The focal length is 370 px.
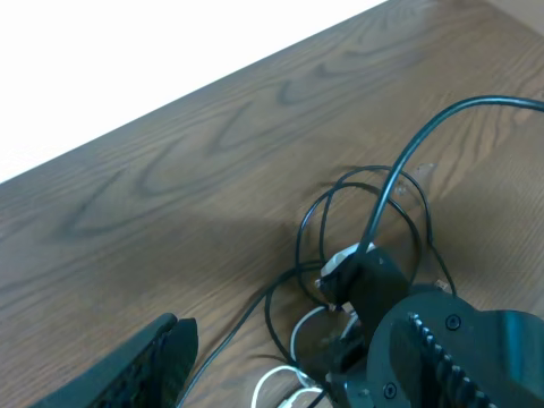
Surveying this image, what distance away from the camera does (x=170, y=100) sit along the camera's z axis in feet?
1.74

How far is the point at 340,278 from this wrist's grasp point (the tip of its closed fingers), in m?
0.16

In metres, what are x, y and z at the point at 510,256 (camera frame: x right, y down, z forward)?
(0.300, 0.066, 0.441)

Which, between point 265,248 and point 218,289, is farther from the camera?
point 265,248

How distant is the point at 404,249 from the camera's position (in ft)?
1.43

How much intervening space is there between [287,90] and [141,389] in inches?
21.06

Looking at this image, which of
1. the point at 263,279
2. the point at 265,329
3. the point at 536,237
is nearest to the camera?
the point at 265,329

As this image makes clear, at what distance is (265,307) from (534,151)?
18.63 inches

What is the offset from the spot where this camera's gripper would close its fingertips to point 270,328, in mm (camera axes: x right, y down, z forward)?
(-6, 94, 285)

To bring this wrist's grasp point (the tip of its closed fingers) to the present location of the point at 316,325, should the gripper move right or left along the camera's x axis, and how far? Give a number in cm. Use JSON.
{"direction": "right", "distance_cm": 4.3}

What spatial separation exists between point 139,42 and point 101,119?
0.360 feet

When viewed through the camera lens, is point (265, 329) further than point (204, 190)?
No

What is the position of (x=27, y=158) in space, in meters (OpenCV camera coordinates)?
(-0.286, -0.054, 0.448)

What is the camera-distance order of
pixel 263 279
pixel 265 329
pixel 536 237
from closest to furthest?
pixel 265 329 < pixel 263 279 < pixel 536 237

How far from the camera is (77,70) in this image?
411mm

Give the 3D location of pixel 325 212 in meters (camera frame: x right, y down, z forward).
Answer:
(0.068, 0.011, 0.456)

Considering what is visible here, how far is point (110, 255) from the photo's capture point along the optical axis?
41.0 cm

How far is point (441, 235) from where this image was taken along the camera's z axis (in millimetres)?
451

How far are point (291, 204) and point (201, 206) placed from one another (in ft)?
0.36

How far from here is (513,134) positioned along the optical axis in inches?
21.68

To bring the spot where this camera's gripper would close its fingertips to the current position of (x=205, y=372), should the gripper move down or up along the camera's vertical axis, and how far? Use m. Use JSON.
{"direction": "down", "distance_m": 0.128}

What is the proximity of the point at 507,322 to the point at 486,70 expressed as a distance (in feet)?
2.11

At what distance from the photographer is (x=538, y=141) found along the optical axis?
0.55m

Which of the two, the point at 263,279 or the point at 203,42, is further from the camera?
the point at 203,42

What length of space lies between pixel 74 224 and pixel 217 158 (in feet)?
0.60

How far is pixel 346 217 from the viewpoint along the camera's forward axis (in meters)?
0.46

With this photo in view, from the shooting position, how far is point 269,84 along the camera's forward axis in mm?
565
